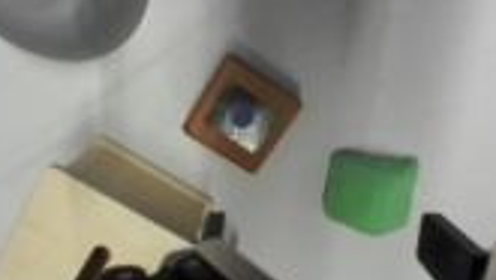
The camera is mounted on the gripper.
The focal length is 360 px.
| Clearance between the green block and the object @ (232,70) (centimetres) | 6.6 |
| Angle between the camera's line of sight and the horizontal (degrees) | 76 |
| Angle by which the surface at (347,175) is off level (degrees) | 28 |
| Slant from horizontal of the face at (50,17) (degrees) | 24 |
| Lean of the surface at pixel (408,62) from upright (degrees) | 90 |
